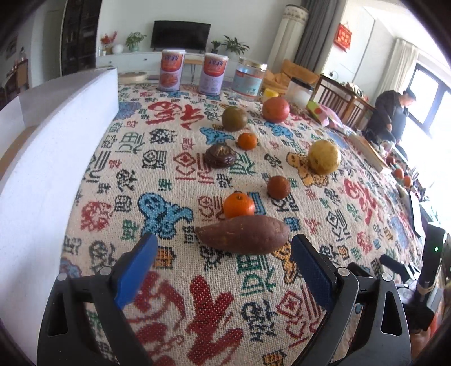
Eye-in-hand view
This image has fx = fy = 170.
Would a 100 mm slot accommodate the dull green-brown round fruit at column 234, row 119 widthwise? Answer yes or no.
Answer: yes
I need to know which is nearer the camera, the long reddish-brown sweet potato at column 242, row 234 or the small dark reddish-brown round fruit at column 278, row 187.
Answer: the long reddish-brown sweet potato
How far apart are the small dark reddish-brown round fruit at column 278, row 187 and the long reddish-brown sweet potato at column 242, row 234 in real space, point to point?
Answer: about 9.4 cm
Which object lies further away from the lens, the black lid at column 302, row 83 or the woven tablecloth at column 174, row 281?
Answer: the black lid
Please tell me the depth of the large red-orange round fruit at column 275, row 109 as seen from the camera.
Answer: about 35.9 cm
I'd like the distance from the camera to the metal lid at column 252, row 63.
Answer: about 39.0 cm
